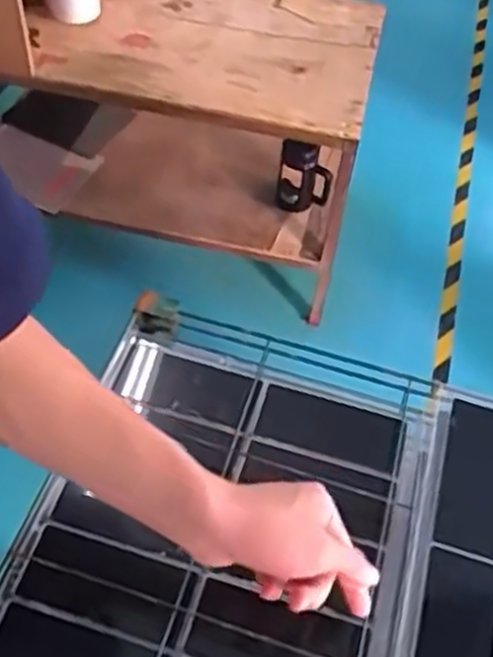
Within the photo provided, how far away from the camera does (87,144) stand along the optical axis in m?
1.888

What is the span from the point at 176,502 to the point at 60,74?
1171 millimetres

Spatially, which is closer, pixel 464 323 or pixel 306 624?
pixel 306 624

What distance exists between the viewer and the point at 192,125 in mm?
1799

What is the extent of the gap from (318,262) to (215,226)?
12.63 inches

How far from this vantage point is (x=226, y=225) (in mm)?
1812

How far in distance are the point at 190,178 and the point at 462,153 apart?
0.919 metres

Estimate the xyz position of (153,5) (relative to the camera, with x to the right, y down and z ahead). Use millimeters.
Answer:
(-213, -738, 1626)

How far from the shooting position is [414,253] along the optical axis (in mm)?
2032

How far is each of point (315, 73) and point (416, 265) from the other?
0.692 metres

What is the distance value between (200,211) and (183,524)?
4.629ft

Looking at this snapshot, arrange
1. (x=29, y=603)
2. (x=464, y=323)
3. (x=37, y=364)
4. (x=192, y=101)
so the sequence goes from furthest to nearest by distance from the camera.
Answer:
(x=464, y=323), (x=192, y=101), (x=29, y=603), (x=37, y=364)

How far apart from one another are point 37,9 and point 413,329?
3.862 ft

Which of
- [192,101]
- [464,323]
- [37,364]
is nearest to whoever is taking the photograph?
[37,364]

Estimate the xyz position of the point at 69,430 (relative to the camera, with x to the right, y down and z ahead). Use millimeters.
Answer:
(-111, 63, 474)

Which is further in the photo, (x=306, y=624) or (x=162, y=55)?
(x=162, y=55)

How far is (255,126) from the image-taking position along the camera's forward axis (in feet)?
4.529

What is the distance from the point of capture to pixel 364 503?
2.248ft

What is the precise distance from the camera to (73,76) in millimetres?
1423

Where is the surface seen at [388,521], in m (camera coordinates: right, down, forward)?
(0.118, 0.158, 0.628)

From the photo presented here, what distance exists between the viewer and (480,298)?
222.7 cm

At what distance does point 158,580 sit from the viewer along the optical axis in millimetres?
614

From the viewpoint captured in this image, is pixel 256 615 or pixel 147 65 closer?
pixel 256 615
